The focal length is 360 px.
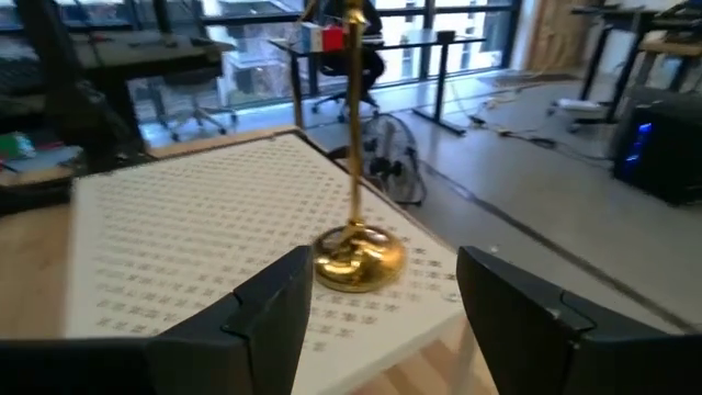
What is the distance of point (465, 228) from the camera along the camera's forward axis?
1976 millimetres

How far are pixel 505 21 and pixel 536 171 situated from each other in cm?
327.4

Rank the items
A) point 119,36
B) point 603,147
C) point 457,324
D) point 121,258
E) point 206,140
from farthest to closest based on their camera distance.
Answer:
point 603,147
point 119,36
point 206,140
point 121,258
point 457,324

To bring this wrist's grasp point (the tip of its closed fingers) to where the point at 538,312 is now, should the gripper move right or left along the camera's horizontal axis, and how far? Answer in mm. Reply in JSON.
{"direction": "right", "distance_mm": 24}

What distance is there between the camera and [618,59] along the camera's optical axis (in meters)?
3.349

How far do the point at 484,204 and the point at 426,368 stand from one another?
1988mm

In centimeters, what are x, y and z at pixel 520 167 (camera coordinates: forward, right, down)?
(260.8, 119.4, -22.6)

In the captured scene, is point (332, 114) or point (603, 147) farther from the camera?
point (332, 114)

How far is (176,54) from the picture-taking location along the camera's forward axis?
1.065 metres

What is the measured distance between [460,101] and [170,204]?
156.89 inches

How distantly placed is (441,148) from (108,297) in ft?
9.297

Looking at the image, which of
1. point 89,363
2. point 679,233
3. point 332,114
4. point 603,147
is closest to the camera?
point 89,363

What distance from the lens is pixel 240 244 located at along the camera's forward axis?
0.262 m

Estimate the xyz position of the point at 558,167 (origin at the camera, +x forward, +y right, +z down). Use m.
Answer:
(2.603, 1.476, -0.226)

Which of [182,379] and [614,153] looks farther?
[614,153]

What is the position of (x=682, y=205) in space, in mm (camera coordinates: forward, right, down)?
(2151, 1982, 47)

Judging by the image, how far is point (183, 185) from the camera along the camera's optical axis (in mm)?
338

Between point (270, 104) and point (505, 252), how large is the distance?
290.5 centimetres

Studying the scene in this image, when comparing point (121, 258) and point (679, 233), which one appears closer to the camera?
point (121, 258)

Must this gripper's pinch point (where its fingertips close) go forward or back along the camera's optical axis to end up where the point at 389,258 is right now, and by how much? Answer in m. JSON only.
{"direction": "forward", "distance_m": 0.126}

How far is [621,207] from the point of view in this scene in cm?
214.6

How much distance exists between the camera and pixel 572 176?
2.488 meters

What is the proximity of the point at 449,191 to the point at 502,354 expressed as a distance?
2316 mm

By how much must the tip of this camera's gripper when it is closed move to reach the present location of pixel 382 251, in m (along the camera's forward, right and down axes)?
(0.128, 0.006, 0.017)

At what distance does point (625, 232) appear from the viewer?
193.4 cm

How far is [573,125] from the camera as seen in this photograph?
129.27 inches

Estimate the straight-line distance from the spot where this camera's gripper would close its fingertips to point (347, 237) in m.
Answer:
0.132
